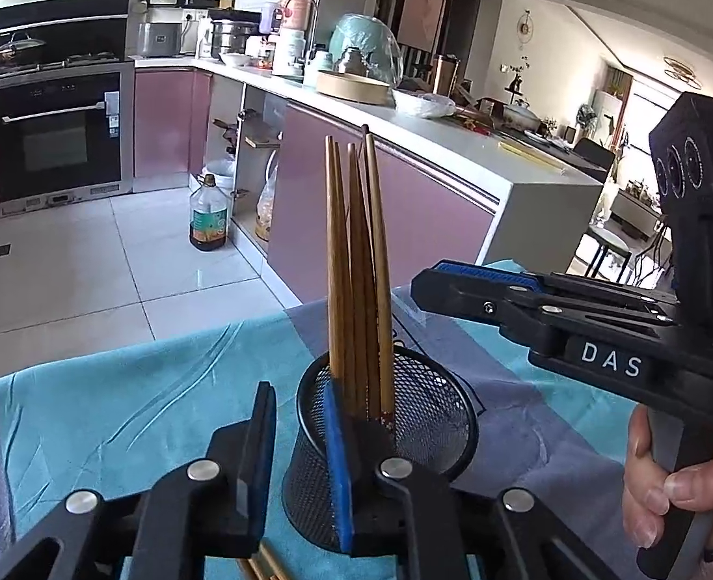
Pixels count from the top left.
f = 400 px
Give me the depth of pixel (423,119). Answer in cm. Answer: Approximately 102.4 centimetres.
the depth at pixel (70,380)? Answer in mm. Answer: Approximately 228 millimetres.
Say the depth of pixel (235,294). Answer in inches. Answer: Approximately 60.1 inches.
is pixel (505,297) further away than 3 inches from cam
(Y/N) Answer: Y.
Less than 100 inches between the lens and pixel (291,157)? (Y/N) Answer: Y.
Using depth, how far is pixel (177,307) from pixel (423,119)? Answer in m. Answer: Approximately 1.075 metres.
